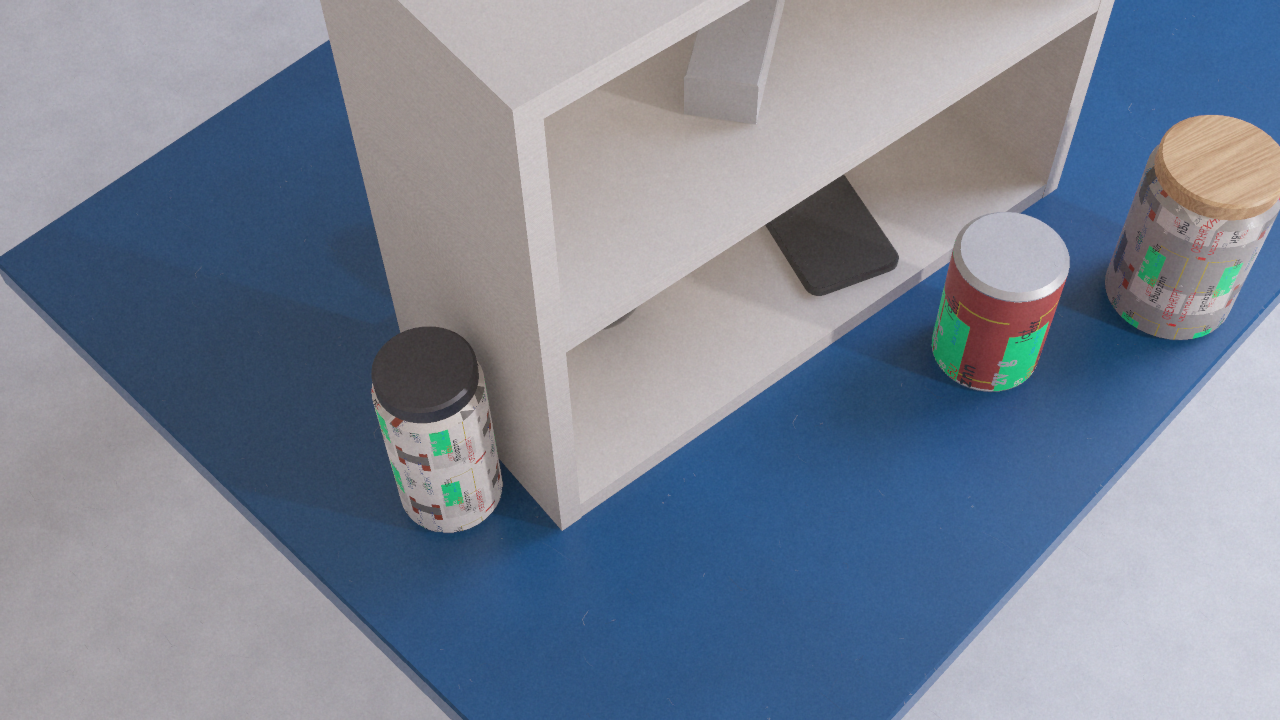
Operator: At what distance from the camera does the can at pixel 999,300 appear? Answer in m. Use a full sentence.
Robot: Looking through the camera, the can at pixel 999,300 is about 0.977 m away.
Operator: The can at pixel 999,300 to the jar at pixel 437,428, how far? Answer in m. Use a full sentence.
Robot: The Euclidean distance from the can at pixel 999,300 to the jar at pixel 437,428 measures 0.361 m.
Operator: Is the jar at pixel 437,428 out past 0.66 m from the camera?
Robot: Yes
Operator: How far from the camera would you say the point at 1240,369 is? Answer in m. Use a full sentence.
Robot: The camera is separated from the point at 1240,369 by 1.834 m.
